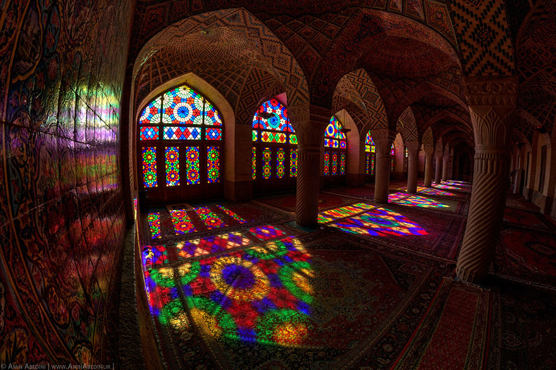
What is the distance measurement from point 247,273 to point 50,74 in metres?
2.91

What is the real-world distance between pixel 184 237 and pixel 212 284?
6.18 ft

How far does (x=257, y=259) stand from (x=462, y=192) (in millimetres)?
11599

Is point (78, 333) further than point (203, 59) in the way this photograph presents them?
No

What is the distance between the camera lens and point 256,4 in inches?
170

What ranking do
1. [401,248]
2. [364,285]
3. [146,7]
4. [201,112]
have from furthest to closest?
[201,112] → [401,248] → [146,7] → [364,285]

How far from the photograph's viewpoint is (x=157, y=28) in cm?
368

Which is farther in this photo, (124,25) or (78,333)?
(124,25)

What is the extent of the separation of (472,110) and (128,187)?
4290mm

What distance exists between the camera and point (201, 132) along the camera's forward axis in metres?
8.27

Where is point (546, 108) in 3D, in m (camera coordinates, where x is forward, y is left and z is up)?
(6.96, -7.44, 2.11)

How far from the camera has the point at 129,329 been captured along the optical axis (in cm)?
100

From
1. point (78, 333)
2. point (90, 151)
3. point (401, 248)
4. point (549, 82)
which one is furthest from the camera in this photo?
point (549, 82)

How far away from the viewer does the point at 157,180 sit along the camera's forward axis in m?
7.57

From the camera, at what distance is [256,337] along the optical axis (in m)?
2.03

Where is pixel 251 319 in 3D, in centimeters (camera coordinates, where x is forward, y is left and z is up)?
(226, 24, -121)

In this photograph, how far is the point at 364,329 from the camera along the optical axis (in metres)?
2.15

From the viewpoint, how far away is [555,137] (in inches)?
278

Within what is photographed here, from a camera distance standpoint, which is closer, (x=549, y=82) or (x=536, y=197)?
(x=549, y=82)

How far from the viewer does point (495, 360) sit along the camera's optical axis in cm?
184

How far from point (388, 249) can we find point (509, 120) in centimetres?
230

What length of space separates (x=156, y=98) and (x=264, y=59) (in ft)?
12.5

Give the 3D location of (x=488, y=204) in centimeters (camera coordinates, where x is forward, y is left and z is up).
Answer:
(301, -252, -24)
